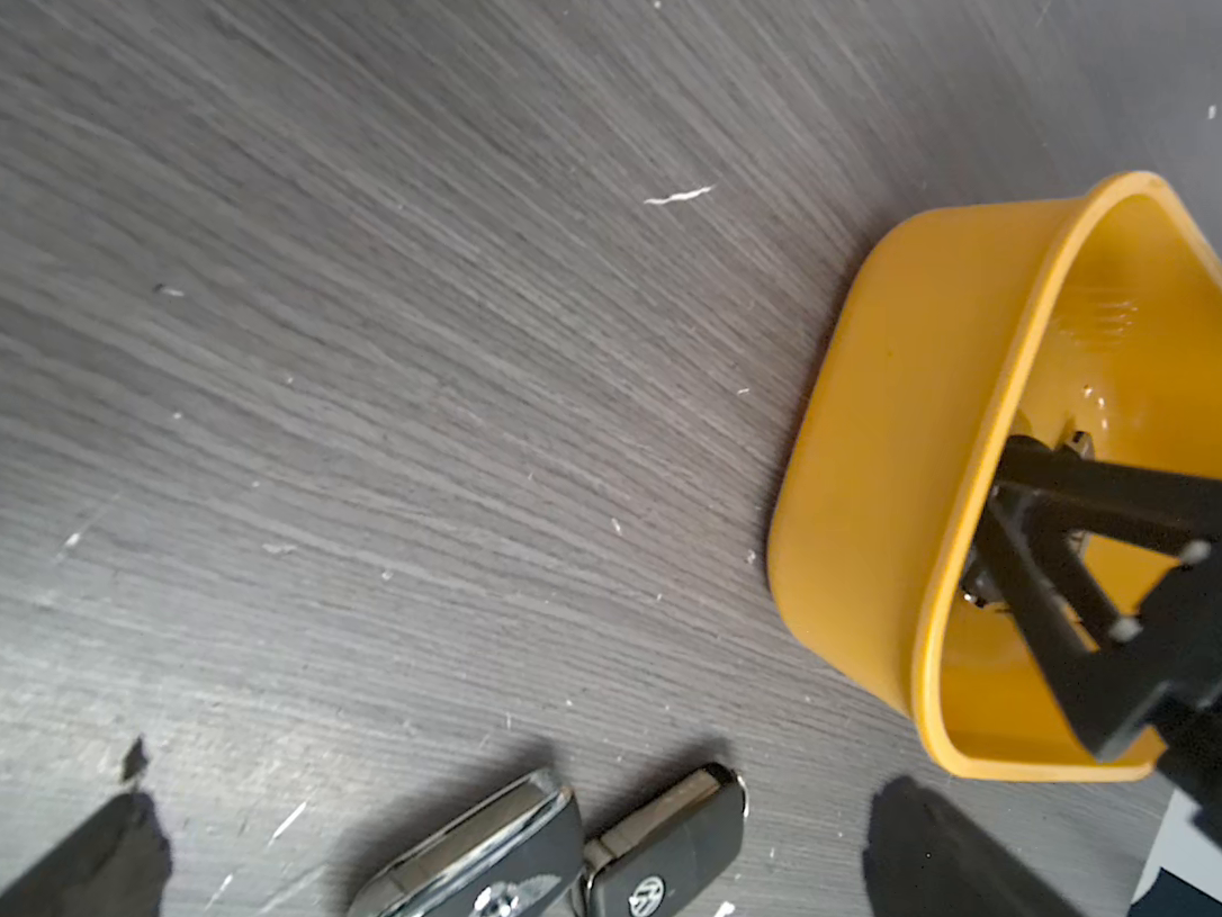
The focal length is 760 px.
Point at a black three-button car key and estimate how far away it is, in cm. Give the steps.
Position in the image: (674, 844)
Edge pixels: (577, 915), (746, 801)
Size in pixels = sqrt((746 - 577)^2 + (915 - 801)^2) = 204 px
Actual size ≈ 6.5 cm
Distance = focal length * actual size / size in pixels = 760 * 6.5 / 204 = 24.2 cm
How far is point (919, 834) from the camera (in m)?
0.090
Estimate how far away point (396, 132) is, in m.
0.158
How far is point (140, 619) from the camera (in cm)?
14.9
